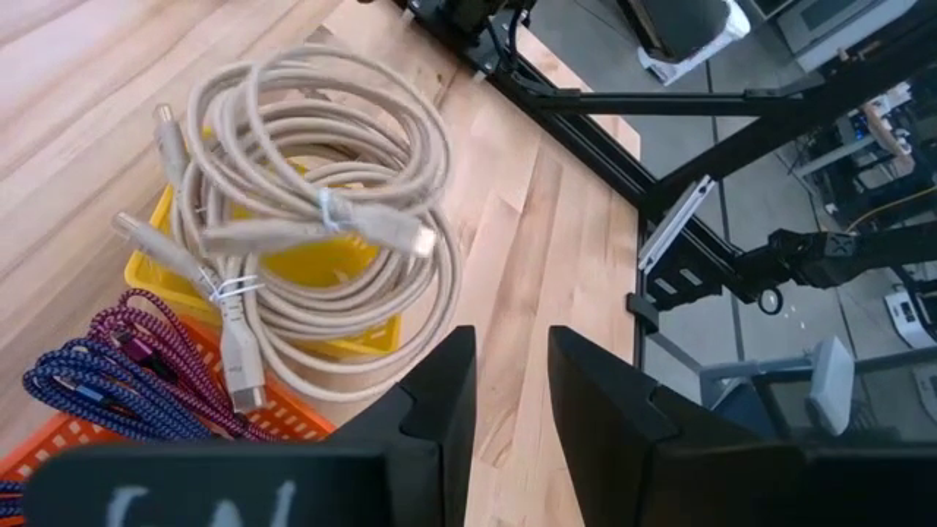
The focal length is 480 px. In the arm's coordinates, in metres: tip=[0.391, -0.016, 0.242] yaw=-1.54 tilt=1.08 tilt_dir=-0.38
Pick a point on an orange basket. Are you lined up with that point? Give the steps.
Orange basket: at (284, 417)
Where the gripper would land, going straight down: (244, 492)
Error right in the image ≈ 0.001 m
Error up in the image ≈ 0.032 m
Image right, in the arm's axes = (cos(yaw), sin(yaw)) = (cos(-1.54), sin(-1.54)) = (0.031, -1.000)
Image up, in the arm's axes = (-sin(yaw), cos(yaw)) = (1.000, 0.031)
Move = error right × image right + error up × image up = 0.001 × (0.031, -1.000) + 0.032 × (1.000, 0.031) = (0.032, 0.000) m
New position = tip + move = (0.391, -0.016) + (0.032, 0.000) = (0.423, -0.016) m
Length of the move = √(0.032² + 0.000²) = 0.032 m
Lined up (within 0.02 m)? 0.032 ≥ 0.02, so no
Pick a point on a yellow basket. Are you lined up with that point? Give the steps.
Yellow basket: at (316, 264)
Where the gripper would land, going straight down: (244, 492)
Error right in the image ≈ 0.009 m
Error up in the image ≈ 0.156 m
Image right, in the arm's axes = (cos(yaw), sin(yaw)) = (cos(-1.54), sin(-1.54)) = (0.031, -1.000)
Image up, in the arm's axes = (-sin(yaw), cos(yaw)) = (1.000, 0.031)
Move = error right × image right + error up × image up = 0.009 × (0.031, -1.000) + 0.156 × (1.000, 0.031) = (0.156, -0.004) m
New position = tip + move = (0.391, -0.016) + (0.156, -0.004) = (0.547, -0.020) m
Length of the move = √(0.156² + (-0.004)²) = 0.156 m
Lined up (within 0.02 m)? 0.156 ≥ 0.02, so no
